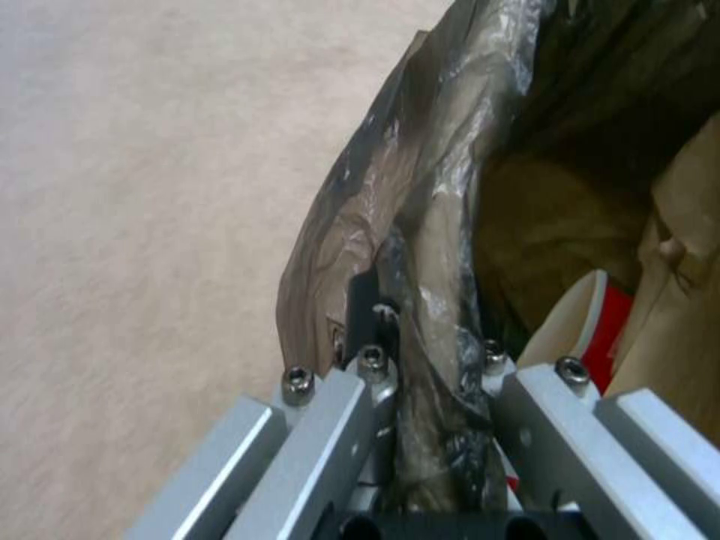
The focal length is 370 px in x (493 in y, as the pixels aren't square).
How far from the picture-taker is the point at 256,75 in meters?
0.650

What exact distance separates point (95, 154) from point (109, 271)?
0.586 ft

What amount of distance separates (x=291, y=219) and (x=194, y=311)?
0.509 ft

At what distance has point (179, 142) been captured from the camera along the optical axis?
22.43 inches

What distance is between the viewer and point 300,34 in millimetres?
708

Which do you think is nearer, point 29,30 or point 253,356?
point 253,356

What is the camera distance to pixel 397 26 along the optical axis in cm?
73.5

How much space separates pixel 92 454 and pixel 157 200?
0.262 meters

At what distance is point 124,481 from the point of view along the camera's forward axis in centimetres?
37.1

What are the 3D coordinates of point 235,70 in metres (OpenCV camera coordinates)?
(-0.219, -0.276, 0.652)

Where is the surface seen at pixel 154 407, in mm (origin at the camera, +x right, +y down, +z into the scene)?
(-225, 110, 401)

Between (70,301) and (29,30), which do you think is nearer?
(70,301)

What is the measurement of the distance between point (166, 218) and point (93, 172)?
0.463ft

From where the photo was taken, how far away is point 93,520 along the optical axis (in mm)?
359

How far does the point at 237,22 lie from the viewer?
2.356ft

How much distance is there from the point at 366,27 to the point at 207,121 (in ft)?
1.147

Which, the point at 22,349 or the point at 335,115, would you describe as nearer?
the point at 22,349

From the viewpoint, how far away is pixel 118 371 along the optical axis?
417mm

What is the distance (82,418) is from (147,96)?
1.348 feet

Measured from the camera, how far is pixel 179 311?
449 millimetres

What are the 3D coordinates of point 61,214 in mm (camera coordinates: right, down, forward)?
(-412, -63, 503)
